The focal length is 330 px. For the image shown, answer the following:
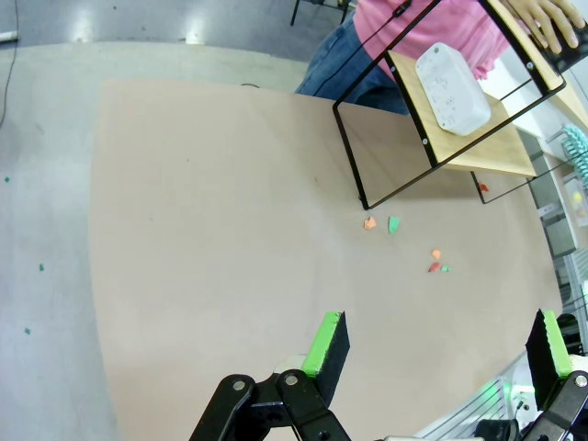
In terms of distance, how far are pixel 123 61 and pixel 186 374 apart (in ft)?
4.594

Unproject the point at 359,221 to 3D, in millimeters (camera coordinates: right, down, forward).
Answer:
(99, -27, 550)

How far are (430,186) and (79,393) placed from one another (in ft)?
3.643

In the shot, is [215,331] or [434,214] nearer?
[215,331]

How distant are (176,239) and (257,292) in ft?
0.417

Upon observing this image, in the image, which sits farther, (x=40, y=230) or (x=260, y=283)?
(x=40, y=230)

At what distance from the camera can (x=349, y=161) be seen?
582mm

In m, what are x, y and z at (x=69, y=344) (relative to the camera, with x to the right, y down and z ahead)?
(-0.701, 0.325, 0.798)

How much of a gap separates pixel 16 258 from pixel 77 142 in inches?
18.49

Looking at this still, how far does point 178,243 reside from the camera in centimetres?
40.0

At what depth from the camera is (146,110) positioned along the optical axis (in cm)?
41.9

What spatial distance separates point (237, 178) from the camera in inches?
18.46

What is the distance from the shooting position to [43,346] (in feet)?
2.463

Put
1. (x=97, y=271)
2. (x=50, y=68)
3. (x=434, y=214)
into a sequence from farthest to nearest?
1. (x=50, y=68)
2. (x=434, y=214)
3. (x=97, y=271)

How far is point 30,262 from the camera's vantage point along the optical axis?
31.33 inches

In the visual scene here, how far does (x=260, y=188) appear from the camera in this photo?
48.5 cm

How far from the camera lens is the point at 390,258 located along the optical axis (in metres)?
0.553
